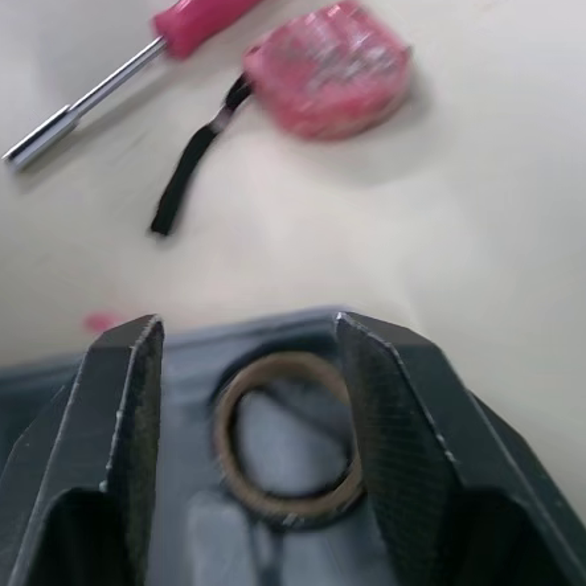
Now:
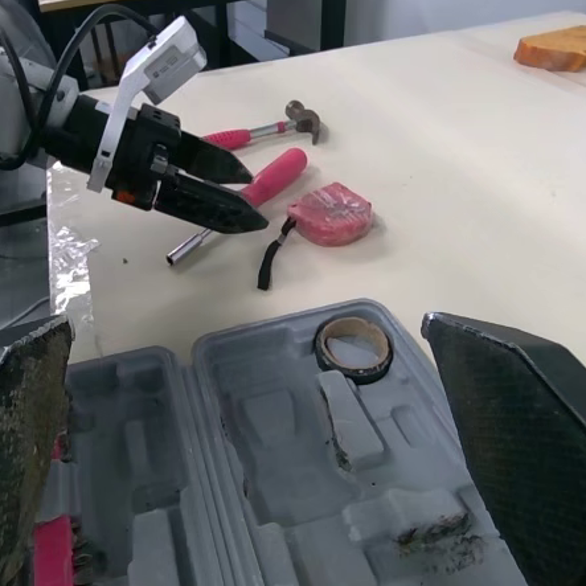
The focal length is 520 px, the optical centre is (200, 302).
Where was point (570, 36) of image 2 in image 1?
out of view
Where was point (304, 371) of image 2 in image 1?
[183, 473]
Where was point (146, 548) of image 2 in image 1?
out of view
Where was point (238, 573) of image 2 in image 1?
out of view
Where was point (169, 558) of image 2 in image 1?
out of view
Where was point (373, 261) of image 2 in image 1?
[393, 181]
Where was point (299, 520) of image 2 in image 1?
out of view
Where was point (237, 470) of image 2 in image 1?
out of view
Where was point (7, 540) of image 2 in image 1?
on the gripper
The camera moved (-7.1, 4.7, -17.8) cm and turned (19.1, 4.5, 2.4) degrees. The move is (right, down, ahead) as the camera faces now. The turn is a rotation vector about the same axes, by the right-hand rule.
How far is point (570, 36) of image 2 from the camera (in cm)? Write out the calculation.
Same point in image 1: out of view, so can't triangulate
Estimated depth ≈ 60.6 cm
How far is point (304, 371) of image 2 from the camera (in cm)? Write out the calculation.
Same point in image 1: (183, 473)
Lens distortion: small
Corrected for the turn = (183, 473) rotated by (-19.1, -4.5, -2.4) degrees = (147, 702)
Disparity in y = 702 - 371 = 331 px
Pixels from centre = 702 - 302 = 400 px
Depth = (focal length × move down - pixels from centre × move ahead) / disparity = (520 × 4.7 - 400 × (-17.8)) / 331 = (2444 - (-7120)) / 331 = 9564 / 331 = 28.9 cm
